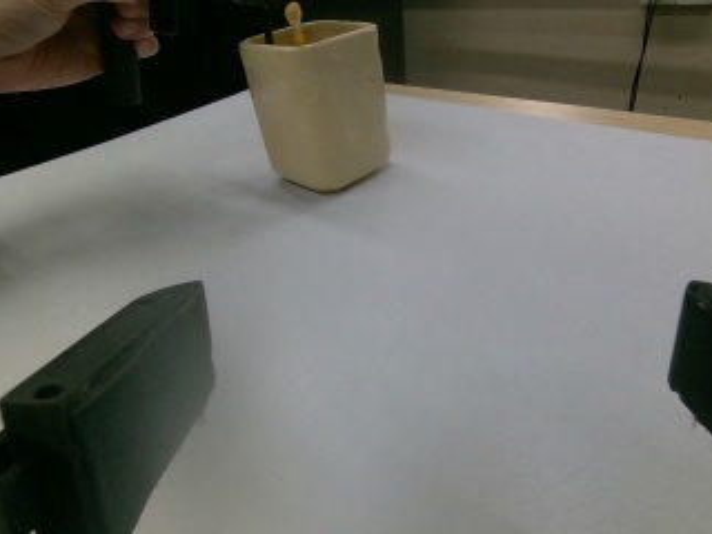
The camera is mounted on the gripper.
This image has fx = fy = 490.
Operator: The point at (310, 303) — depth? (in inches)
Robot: 10.8 inches
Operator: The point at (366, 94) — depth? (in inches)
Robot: 14.0 inches
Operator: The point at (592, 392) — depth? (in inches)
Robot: 7.6 inches
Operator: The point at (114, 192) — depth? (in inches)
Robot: 17.8 inches
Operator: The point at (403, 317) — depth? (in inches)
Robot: 9.9 inches
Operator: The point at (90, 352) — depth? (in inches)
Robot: 2.6 inches
